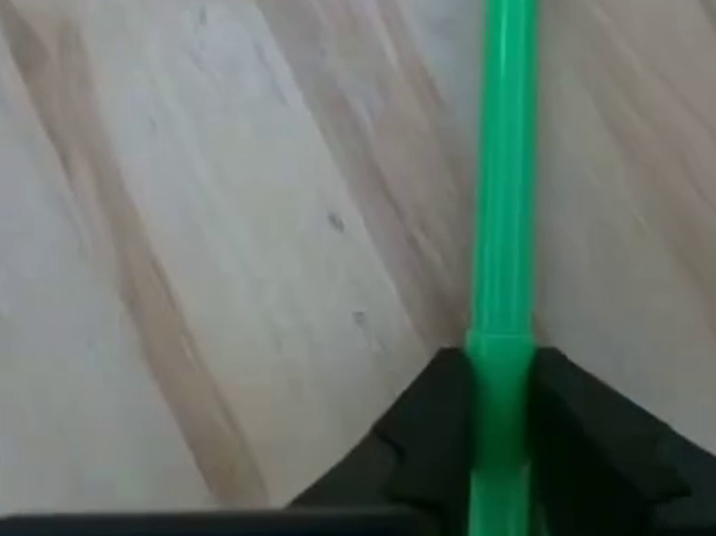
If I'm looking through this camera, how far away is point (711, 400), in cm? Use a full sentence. Point (711, 400) appears at a camera distance of 9.6 cm.
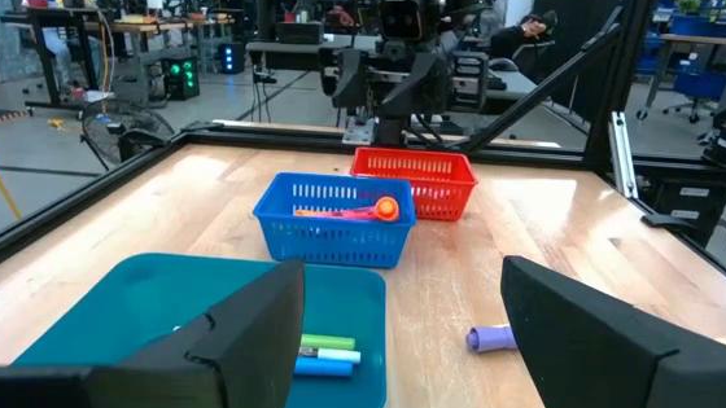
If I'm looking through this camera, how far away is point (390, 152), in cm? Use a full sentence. Point (390, 152) appears at a camera distance of 58.3 cm.
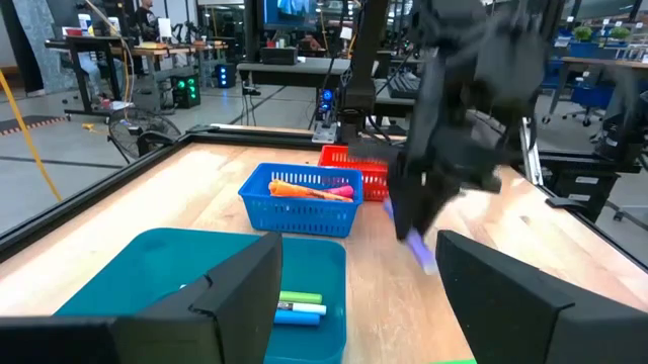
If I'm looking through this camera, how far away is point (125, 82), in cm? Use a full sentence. Point (125, 82) appears at a camera distance of 352.3 cm.
